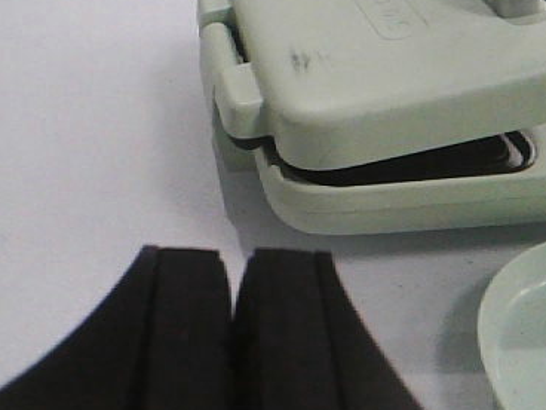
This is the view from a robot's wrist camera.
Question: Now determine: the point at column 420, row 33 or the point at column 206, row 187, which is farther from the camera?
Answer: The point at column 206, row 187.

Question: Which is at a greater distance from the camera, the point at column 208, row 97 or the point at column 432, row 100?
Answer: The point at column 208, row 97.

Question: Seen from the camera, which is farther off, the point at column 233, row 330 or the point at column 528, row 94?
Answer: The point at column 528, row 94.

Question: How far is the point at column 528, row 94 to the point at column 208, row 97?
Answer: 7.7 inches.

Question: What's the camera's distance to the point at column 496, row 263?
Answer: 16.3 inches.

